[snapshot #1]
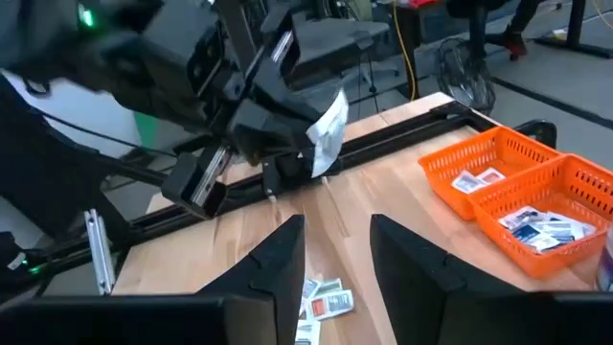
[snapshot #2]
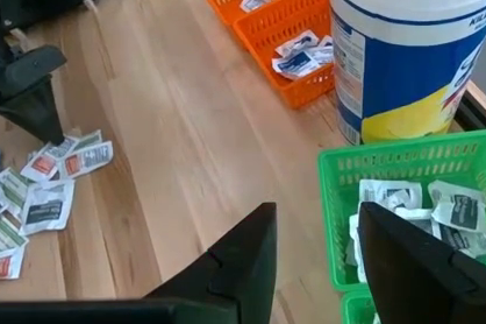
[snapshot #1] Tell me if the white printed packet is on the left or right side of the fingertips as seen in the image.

Right

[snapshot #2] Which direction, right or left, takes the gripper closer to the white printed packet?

Left

